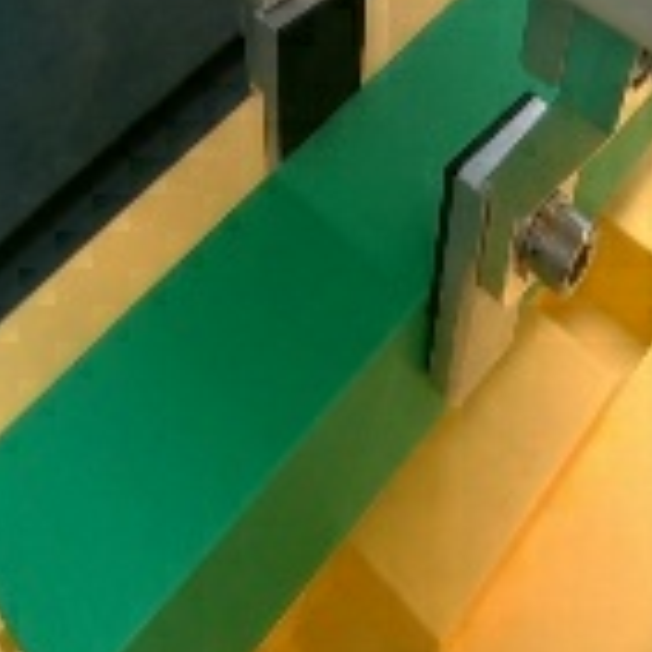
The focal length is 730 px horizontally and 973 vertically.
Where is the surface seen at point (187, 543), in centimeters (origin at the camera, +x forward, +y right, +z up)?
(10.7, -2.1, -2.4)

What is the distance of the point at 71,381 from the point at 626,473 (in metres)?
0.130

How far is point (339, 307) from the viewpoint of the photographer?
127 millimetres

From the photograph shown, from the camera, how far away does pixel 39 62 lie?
290mm

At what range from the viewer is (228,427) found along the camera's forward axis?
0.116 meters

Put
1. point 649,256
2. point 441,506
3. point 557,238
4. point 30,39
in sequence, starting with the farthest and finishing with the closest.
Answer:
point 30,39
point 649,256
point 441,506
point 557,238

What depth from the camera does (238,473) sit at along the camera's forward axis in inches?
4.40

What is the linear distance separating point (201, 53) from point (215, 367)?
22.6 cm

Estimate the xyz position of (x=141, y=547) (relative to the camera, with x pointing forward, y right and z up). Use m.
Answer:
(0.107, -0.028, -0.025)

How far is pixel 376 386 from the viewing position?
0.127m

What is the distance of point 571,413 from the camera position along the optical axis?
0.174 metres

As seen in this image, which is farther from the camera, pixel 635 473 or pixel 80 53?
pixel 80 53

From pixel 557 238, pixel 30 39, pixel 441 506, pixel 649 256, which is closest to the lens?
pixel 557 238

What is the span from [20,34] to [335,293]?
21.3cm

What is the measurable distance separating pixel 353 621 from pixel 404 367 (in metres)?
0.068

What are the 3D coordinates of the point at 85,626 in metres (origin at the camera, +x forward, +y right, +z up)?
(0.101, -0.034, -0.032)

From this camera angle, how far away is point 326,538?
13.7 cm

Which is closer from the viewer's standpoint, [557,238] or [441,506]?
[557,238]

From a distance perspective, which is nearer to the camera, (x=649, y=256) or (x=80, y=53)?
(x=649, y=256)

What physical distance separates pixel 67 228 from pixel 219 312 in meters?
0.187

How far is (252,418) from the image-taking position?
0.117m

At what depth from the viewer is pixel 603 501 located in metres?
0.172

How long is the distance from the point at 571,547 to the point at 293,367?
0.279 feet
